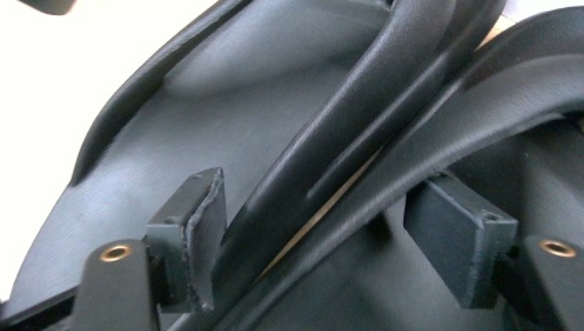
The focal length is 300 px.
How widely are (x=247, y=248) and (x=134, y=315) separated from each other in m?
0.049

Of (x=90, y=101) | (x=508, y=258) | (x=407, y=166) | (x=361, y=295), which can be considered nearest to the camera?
(x=508, y=258)

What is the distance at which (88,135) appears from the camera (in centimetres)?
15.9

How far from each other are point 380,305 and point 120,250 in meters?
0.102

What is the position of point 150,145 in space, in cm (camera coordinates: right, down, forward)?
(-7.6, -1.1, 16.1)

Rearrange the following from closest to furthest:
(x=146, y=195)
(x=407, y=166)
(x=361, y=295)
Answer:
(x=407, y=166)
(x=361, y=295)
(x=146, y=195)

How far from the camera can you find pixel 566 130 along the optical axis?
12.2 centimetres

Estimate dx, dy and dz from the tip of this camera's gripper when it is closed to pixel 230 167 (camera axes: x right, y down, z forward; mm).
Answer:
(-39, -5, 36)

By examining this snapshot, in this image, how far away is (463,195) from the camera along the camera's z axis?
0.262 ft

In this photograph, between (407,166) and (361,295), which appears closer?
(407,166)

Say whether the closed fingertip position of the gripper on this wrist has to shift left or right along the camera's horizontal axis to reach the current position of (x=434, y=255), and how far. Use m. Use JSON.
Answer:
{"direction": "right", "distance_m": 0.032}

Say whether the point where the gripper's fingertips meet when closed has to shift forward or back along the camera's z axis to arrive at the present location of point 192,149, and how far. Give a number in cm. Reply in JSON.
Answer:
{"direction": "forward", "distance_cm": 4.5}

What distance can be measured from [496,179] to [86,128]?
21.1 cm

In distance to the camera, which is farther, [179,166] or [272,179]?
[179,166]

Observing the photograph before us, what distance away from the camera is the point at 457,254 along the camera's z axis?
0.075 m

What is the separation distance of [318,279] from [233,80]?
0.109m

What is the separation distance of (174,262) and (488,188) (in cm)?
12.0

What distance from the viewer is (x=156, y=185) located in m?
0.152

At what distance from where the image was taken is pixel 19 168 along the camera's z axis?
170 mm

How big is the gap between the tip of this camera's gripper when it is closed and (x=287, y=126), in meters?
0.047

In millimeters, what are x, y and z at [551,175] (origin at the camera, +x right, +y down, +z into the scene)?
(103, 4, 117)

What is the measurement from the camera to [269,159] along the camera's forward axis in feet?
0.475

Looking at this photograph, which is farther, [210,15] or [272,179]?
[210,15]

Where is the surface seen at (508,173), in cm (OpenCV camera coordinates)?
(9.0, 0.3, 12.3)

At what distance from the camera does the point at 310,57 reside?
154 millimetres

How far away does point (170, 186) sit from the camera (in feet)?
0.493
